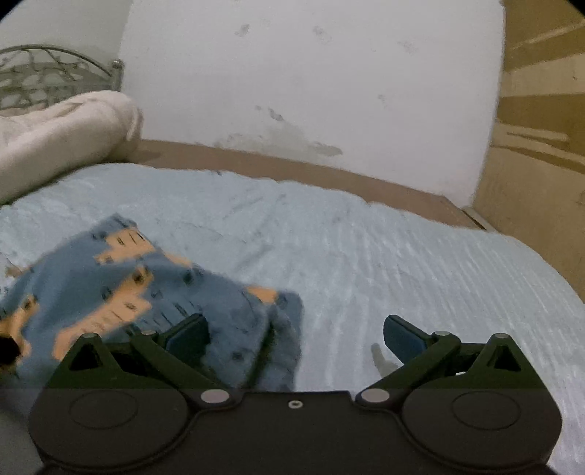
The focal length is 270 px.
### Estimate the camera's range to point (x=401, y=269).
32.0 cm

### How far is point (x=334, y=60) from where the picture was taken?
109.5 cm

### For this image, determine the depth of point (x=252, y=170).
96.5 cm

